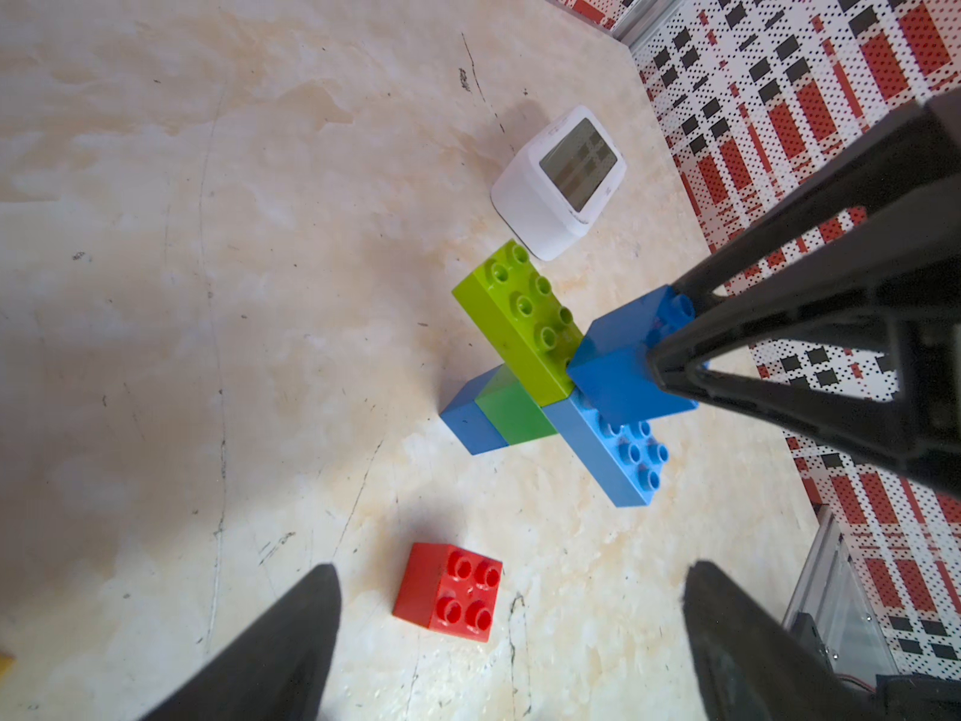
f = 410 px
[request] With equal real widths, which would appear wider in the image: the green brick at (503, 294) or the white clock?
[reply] the green brick
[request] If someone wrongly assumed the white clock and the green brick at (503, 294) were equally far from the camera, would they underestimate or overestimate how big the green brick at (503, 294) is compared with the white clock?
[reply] overestimate
